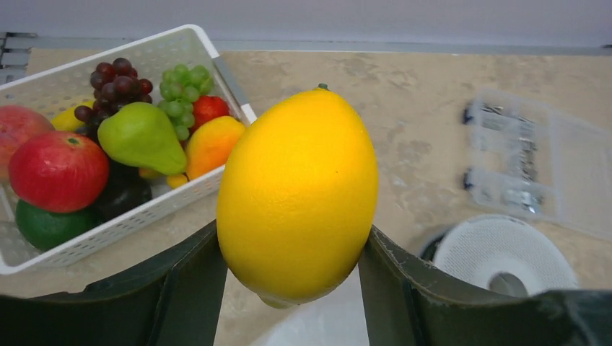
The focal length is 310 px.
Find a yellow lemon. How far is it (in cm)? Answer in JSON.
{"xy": [297, 191], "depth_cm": 10.1}
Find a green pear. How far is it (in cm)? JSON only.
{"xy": [141, 137], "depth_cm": 31.6}
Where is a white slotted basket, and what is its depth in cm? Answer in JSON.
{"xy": [173, 200], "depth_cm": 35.8}
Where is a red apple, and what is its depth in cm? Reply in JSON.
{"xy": [58, 170], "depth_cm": 28.3}
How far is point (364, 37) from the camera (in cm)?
55.5
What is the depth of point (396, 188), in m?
0.47
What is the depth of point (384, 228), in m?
0.44
